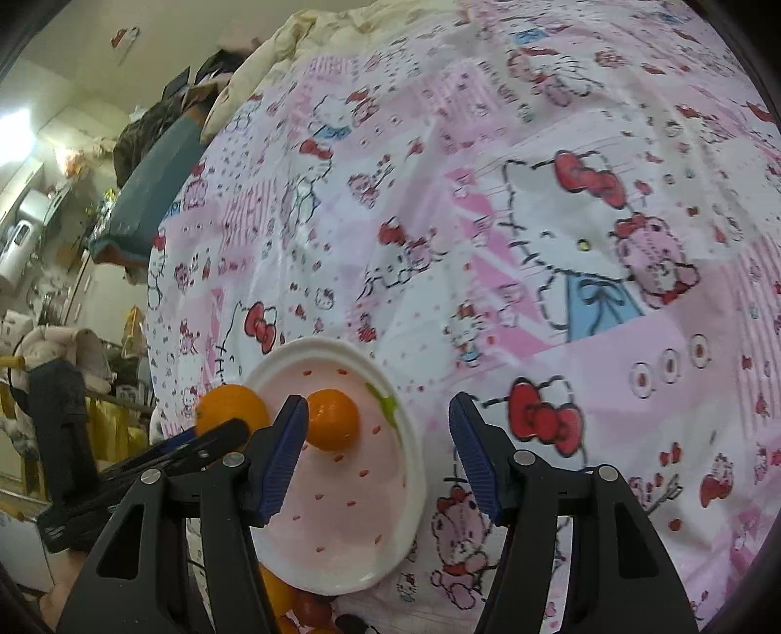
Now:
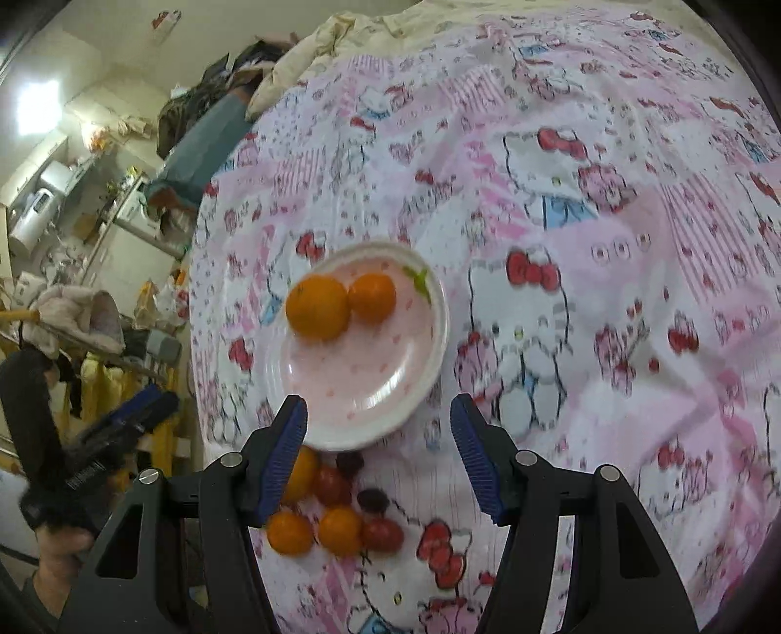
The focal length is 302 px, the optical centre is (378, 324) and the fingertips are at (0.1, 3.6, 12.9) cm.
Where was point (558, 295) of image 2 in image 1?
[576, 455]
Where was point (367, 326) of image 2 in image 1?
[328, 450]
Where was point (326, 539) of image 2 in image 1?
out of view
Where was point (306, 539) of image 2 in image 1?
out of view
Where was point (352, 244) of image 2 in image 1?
[301, 335]
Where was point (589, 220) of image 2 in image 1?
[631, 319]
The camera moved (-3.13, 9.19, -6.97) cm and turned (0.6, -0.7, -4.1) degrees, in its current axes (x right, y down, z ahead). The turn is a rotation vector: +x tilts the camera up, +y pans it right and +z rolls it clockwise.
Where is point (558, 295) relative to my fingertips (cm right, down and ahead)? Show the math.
In image 1: (576, 455)
Lens distortion: too large to triangulate
Depth: about 18.1 cm
Right of the camera: about 12.4 cm
Down from the camera: about -2.0 cm
Offset = (right, down, depth) - fingertips = (12.4, -2.0, 18.1) - (0.1, 3.6, 12.9) = (12.3, -5.6, 5.2) cm
Between the fingers? no
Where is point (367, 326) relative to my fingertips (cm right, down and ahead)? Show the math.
In image 1: (328, 450)
Lens distortion: small
With the camera's turn undone = (328, 450) rotated by (-0.6, 0.7, 4.1) degrees = (323, 450)
Shift in y = 450 - 326 = 124 px
Pixels from centre = 450 - 324 = 126 px
Depth = (focal length * move down - pixels from centre * move ahead) / shift = (302 * 9.19 - 126 * (-6.97)) / 124 = (2775.38 - (-878.22)) / 124 = 3653.6 / 124 = 29.5 cm
Right of the camera = (x - centre x) * depth / focal length = (367 - 378) * 29.5 / 302 = -1.1 cm
Down from the camera = (y - centre y) * depth / focal length = (326 - 324) * 29.5 / 302 = 0.2 cm
Offset = (right, down, depth) - fingertips = (-1.1, 0.2, 29.5) - (0.1, 3.6, 12.9) = (-1.2, -3.4, 16.6) cm
Between the fingers? no
